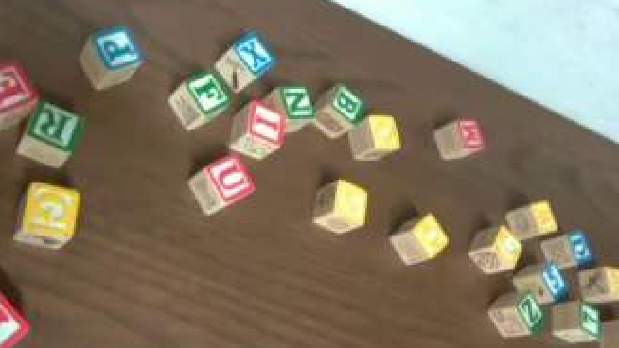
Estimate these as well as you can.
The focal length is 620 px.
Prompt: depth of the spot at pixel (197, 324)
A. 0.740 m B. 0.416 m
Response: B. 0.416 m

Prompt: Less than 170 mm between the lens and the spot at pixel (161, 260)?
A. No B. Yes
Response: A. No

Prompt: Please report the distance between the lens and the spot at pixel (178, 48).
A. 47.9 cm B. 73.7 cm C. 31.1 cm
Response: A. 47.9 cm

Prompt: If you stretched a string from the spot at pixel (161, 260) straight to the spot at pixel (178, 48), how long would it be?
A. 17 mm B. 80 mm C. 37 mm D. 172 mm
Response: D. 172 mm

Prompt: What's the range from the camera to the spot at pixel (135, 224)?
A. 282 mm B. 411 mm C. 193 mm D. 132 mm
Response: B. 411 mm

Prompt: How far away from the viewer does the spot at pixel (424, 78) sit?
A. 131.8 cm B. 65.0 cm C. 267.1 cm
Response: B. 65.0 cm

